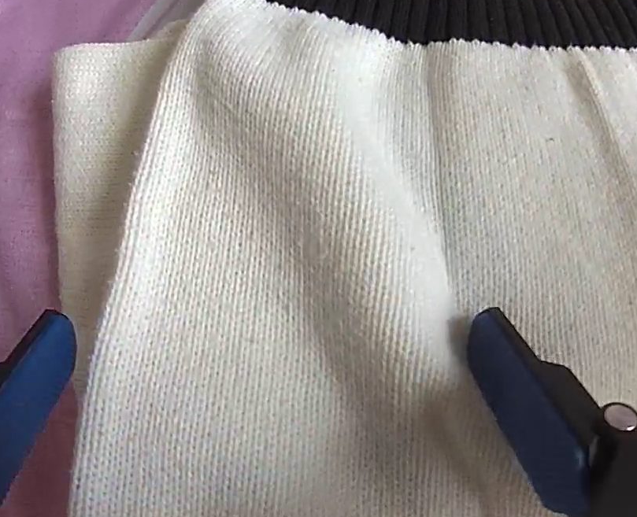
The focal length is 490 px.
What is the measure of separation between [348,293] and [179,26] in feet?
0.37

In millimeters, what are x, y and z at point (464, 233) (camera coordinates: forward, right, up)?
(125, 39, 6)

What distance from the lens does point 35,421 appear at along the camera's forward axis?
3.43 inches

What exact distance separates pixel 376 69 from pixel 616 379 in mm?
116

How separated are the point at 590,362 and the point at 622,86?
0.09 metres

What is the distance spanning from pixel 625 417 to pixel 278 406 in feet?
0.25

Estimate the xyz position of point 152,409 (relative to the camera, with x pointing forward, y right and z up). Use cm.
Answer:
(10.5, -3.8, -3.7)

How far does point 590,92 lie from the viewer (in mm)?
132

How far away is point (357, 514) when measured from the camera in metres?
0.10

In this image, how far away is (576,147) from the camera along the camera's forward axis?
0.419 ft

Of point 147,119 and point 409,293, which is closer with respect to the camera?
point 409,293

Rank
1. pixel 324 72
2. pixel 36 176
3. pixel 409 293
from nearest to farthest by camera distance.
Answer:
pixel 409 293 → pixel 324 72 → pixel 36 176

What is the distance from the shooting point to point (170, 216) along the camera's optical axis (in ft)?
0.41

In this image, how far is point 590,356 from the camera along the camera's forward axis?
113 millimetres

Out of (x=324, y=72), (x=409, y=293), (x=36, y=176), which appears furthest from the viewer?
(x=36, y=176)

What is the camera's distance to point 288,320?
0.12m

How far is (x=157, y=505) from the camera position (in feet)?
0.31

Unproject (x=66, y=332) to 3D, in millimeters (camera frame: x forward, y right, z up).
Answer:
(105, -60, -20)

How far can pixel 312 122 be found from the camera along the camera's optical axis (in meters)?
0.13

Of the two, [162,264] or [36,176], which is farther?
[36,176]

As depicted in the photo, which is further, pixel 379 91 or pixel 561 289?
pixel 379 91

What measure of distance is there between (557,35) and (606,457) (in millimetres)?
136

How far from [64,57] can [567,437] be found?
184 mm
